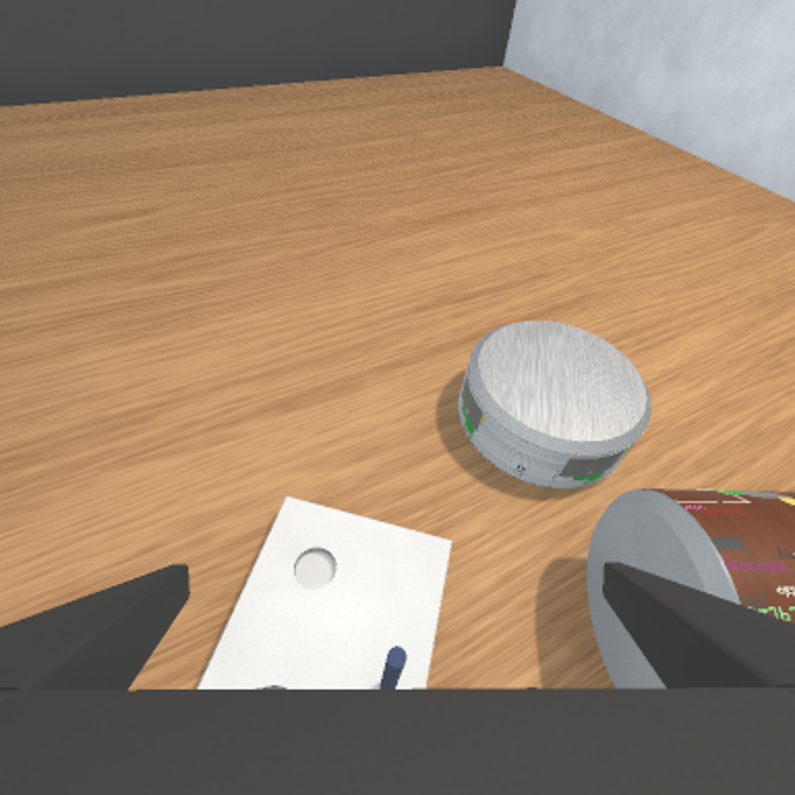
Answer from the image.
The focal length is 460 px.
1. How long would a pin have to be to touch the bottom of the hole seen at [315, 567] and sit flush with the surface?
0.4 cm
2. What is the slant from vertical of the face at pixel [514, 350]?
90°
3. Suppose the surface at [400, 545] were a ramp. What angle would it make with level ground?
0°
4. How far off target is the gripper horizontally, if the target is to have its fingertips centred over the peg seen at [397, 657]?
1.4 cm
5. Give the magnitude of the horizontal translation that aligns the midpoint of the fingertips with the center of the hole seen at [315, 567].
3.5 cm
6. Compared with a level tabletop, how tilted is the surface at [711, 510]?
29°
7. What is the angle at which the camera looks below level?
49°
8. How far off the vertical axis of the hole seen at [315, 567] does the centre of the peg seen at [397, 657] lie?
4.6 cm
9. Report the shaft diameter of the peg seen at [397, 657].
0.5 cm
